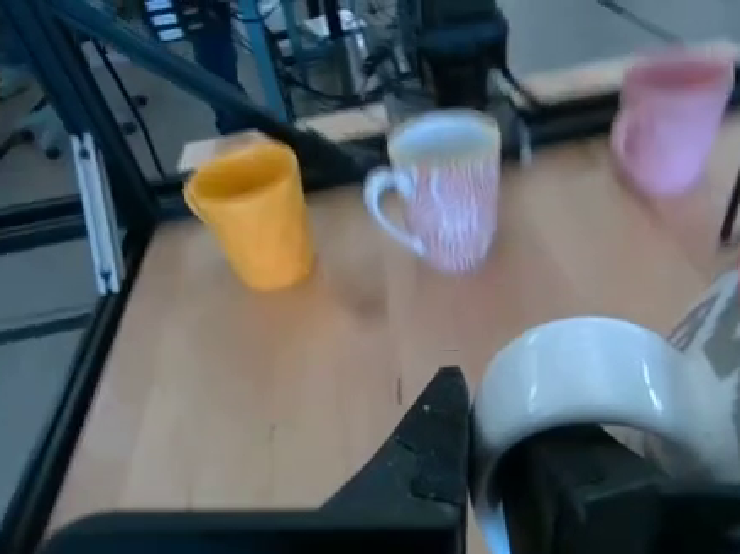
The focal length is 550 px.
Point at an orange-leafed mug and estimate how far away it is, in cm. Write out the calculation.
Position in the image: (254, 166)
Endpoints: (223, 155), (308, 275)
Size in pixels = √((308 − 223)² + (275 − 155)²) = 147 px
Actual size ≈ 12.1 cm
Depth = focal length × actual size ÷ size in pixels = 550 × 12.1 ÷ 147 = 45.3 cm
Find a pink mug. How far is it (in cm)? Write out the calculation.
Position in the image: (678, 85)
Endpoints: (650, 195), (685, 56)
Size in pixels = √((685 − 650)² + (195 − 56)²) = 143 px
Actual size ≈ 12.3 cm
Depth = focal length × actual size ÷ size in pixels = 550 × 12.3 ÷ 143 = 47.3 cm
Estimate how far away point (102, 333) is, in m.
0.461
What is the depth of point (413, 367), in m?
0.392
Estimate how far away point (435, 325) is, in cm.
42.0
